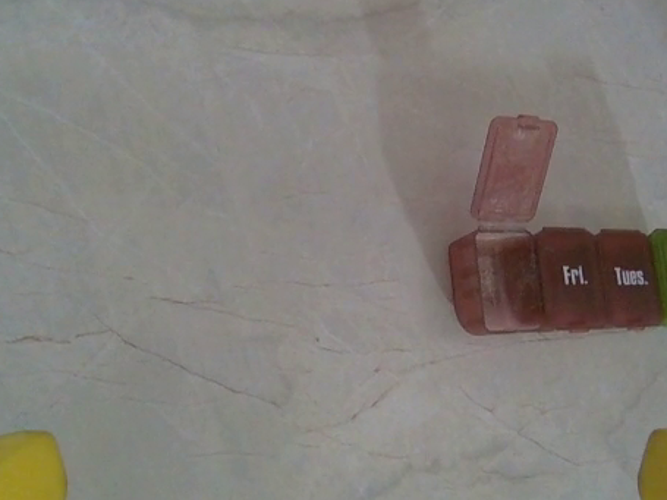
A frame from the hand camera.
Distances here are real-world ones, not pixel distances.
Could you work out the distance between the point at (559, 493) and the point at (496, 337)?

approx. 6.4 centimetres

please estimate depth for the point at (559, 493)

approx. 22.1 centimetres

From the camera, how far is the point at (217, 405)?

approx. 18.9 centimetres

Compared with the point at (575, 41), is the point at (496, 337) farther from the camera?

no

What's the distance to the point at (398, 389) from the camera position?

approx. 20.9 centimetres

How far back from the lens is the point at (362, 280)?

approx. 21.3 centimetres

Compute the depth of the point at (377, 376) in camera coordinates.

approx. 20.8 centimetres

